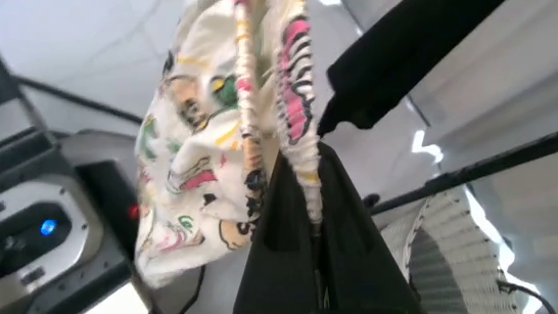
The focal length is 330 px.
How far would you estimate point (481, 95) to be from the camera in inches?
48.89

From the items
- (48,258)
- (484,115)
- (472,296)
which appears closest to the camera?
(48,258)

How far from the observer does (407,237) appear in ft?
2.294

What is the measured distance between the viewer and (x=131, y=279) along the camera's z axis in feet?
1.482

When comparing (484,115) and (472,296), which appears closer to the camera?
(472,296)

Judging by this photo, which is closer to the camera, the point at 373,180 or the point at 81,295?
the point at 81,295

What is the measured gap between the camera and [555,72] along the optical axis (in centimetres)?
99.7

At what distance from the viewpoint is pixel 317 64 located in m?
1.379

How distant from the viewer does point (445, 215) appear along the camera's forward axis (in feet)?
2.749

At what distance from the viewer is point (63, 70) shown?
1014 millimetres

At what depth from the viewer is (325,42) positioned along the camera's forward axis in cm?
143.6

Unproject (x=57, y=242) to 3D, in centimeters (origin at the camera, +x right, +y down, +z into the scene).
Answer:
(-30.4, 11.8, 44.7)

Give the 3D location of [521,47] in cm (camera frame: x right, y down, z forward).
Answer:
(80.3, -36.2, 109.1)

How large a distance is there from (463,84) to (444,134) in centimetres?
20.6

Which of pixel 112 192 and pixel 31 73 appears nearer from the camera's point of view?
pixel 112 192

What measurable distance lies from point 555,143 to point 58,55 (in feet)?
4.153

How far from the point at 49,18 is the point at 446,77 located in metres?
1.448

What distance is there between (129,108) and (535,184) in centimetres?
143.4

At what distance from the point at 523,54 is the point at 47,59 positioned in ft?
5.022

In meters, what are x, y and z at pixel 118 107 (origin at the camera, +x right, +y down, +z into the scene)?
(-0.505, -0.154, 1.030)

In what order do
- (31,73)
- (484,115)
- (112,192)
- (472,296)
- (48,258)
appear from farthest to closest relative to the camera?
(484,115) → (31,73) → (472,296) → (112,192) → (48,258)

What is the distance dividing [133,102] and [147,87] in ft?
0.234

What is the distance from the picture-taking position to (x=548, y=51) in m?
1.034
